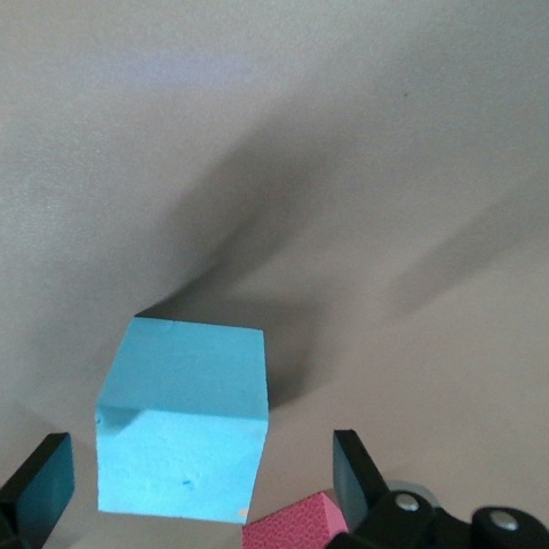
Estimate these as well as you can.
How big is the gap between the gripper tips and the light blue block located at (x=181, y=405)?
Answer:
~1.6 cm.
